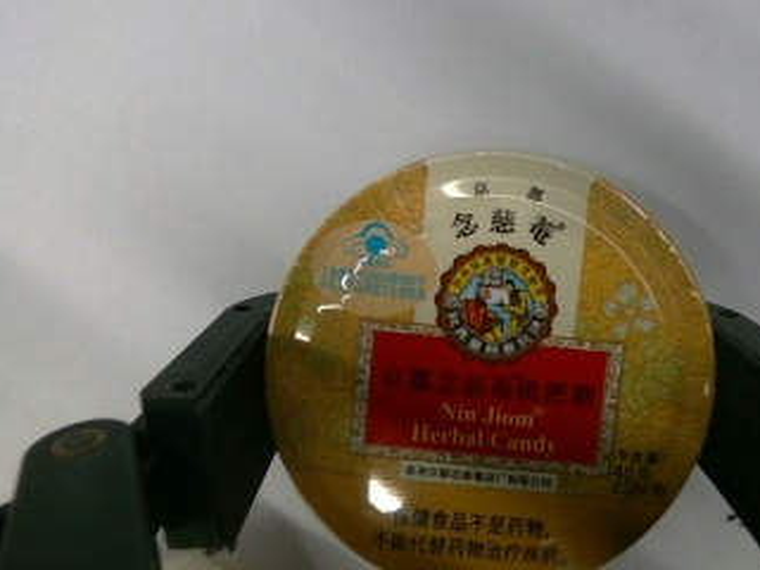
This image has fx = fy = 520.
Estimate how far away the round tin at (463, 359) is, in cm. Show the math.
Physical size ~ 6.5 cm
Opposite edges: (267, 359), (711, 359)
Size in pixels = 711 - 267 = 444 px
Distance = focal length * physical size / size in pixels = 520 * 6.5 / 444 = 7.6 cm
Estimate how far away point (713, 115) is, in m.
0.104
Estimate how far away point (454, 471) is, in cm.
7.7
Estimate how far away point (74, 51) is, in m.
0.109
